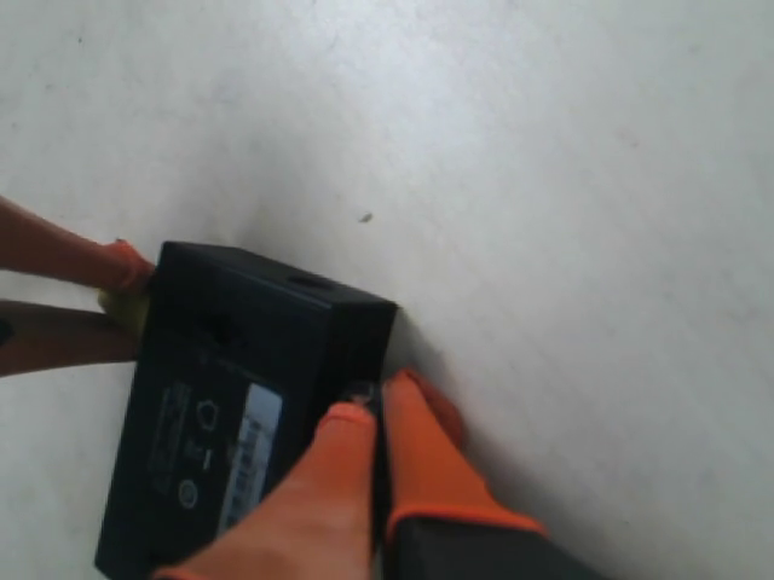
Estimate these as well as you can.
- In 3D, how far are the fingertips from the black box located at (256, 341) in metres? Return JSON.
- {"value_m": 0.030}
